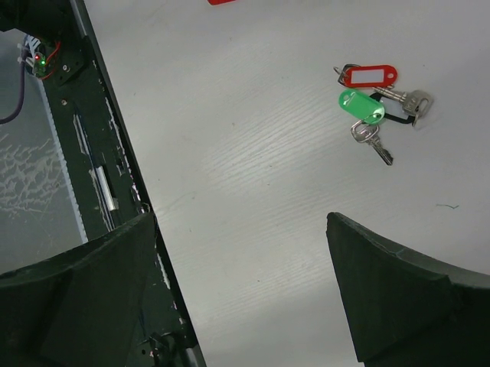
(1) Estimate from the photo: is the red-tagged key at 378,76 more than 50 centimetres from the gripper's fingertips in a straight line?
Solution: no
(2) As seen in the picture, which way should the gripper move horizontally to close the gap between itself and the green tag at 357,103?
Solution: right
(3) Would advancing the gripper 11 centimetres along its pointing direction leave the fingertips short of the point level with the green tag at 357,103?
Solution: yes
